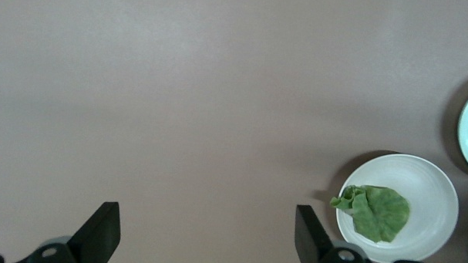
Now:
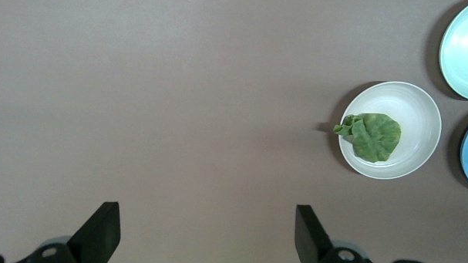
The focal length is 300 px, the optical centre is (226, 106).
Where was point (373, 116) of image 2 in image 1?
[378, 190]
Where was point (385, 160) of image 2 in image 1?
[390, 240]
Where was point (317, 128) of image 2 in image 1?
[313, 196]
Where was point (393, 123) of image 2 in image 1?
[401, 199]
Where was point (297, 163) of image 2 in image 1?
[288, 232]
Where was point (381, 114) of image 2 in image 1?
[387, 188]
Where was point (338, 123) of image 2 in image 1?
[336, 194]
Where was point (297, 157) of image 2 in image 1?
[289, 226]
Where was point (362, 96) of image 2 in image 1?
[367, 166]
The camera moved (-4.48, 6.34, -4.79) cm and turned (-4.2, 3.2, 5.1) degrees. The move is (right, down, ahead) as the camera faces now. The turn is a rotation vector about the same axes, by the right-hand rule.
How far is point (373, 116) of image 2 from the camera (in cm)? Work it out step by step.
Same point in image 1: (378, 190)
Lens distortion: small
With the camera's turn undone = (378, 190) rotated by (4.2, -3.2, -5.1) degrees = (361, 152)
Disparity in y = 152 - 116 = 36 px
Pixels from centre = 152 - 106 = 46 px
Depth = (focal length × move down - pixels from centre × move ahead) / disparity = (300 × 6.34 - 46 × (-4.79)) / 36 = (1902 - (-220.34)) / 36 = 2122.34 / 36 = 59.0 cm
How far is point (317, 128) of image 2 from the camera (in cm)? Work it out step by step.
Same point in image 1: (313, 196)
Lens distortion: small
With the camera's turn undone = (313, 196) rotated by (4.2, -3.2, -5.1) degrees = (300, 164)
Disparity in y = 164 - 128 = 36 px
Pixels from centre = 164 - 106 = 58 px
Depth = (focal length × move down - pixels from centre × move ahead) / disparity = (300 × 6.34 - 58 × (-4.79)) / 36 = (1902 - (-277.82)) / 36 = 2179.82 / 36 = 60.6 cm
